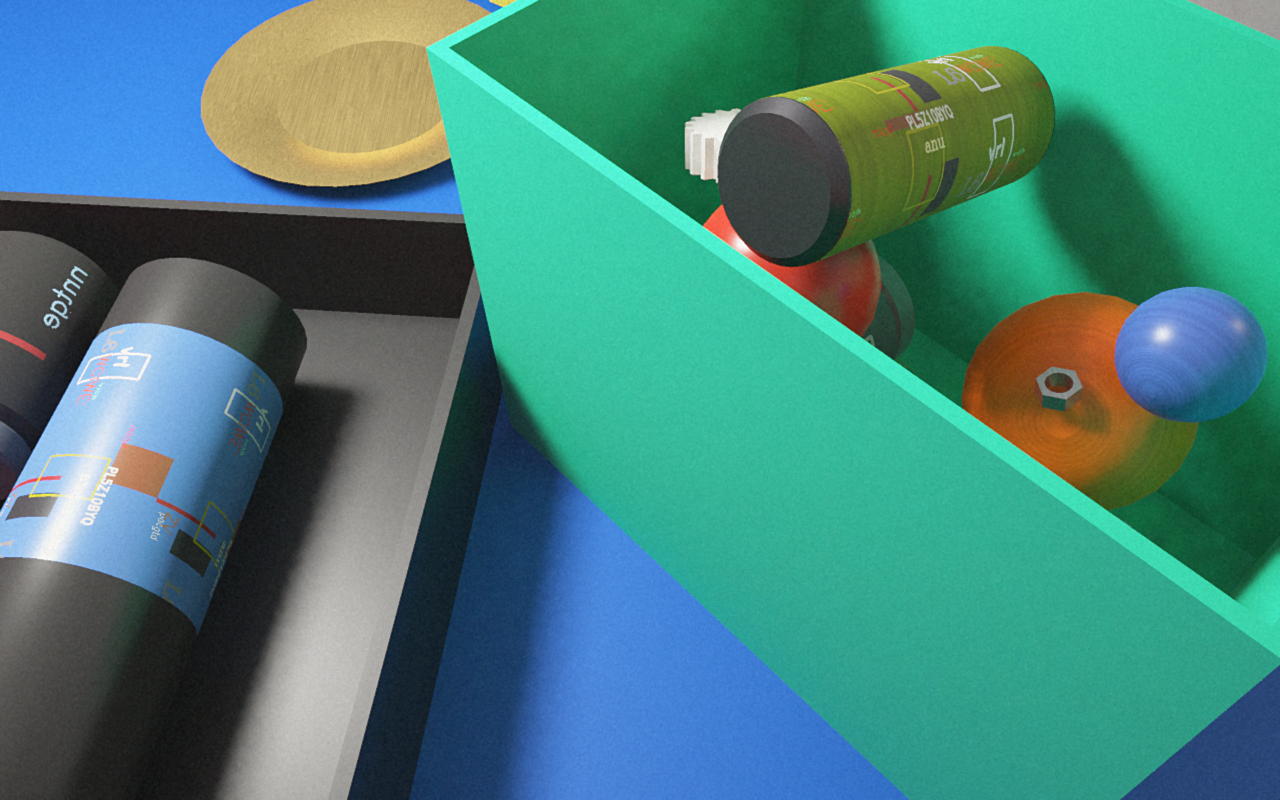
<question>In three-dimensional space, how far apart are the nut at column 1058, row 380 and the ball at column 1191, row 354? Use inches. Answer in a sentence.</question>
<answer>The Euclidean distance from the nut at column 1058, row 380 to the ball at column 1191, row 354 measures 1.9 inches.</answer>
<question>Identify whichever of the plate at column 335, row 91 and the nut at column 1058, row 380 lies farther from the camera. Answer in a sentence.</question>
<answer>Out of the plate at column 335, row 91 and the nut at column 1058, row 380, the one further from the camera is the plate.</answer>
<question>Depth-wise, the point at column 349, row 439 or the ball at column 1191, row 354: which comes first? Answer in a sentence.</question>
<answer>Of the point at column 349, row 439 and the ball at column 1191, row 354, the shallower in depth is the ball at column 1191, row 354.</answer>
<question>Report the depth value at the point at column 413, row 66. Use inches. Answer in a sentence.</question>
<answer>The point at column 413, row 66 sits 27.6 inches from the camera.</answer>
<question>How far does the camera sit from the point at column 787, row 382? Use inches. Answer in a sentence.</question>
<answer>From the look of it, the point at column 787, row 382 is 11.7 inches from the camera.</answer>
